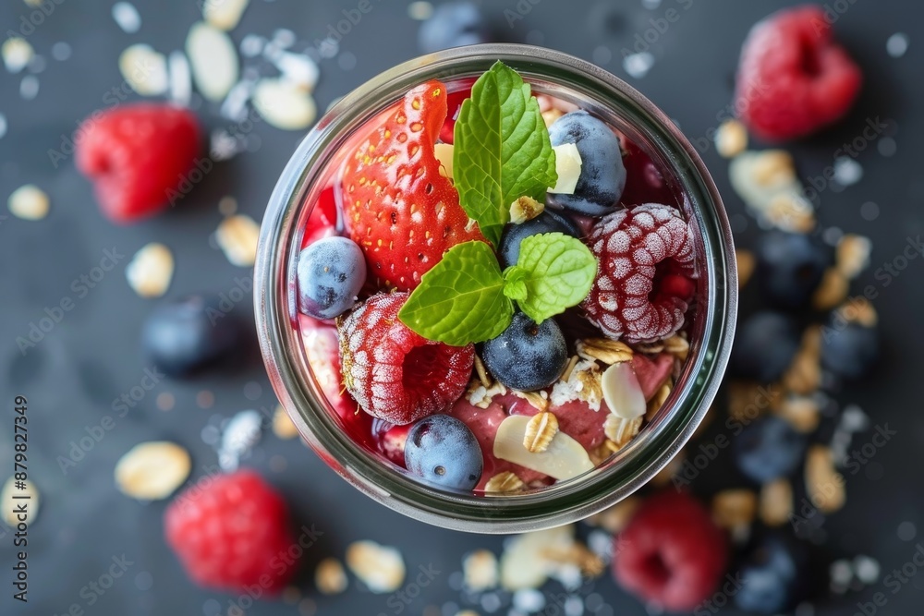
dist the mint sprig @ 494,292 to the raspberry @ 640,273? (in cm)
Looks like 2.3cm.

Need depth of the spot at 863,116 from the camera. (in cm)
Around 28.0cm.

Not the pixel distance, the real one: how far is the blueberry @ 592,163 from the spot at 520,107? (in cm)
I'd say 1.6cm.

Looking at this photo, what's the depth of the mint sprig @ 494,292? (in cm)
Around 20.1cm.

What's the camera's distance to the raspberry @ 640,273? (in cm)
The raspberry @ 640,273 sits about 19.8cm away.

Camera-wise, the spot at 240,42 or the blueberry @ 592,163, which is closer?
The blueberry @ 592,163, by the look of it.

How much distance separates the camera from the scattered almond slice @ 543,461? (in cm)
About 21.1cm from the camera.

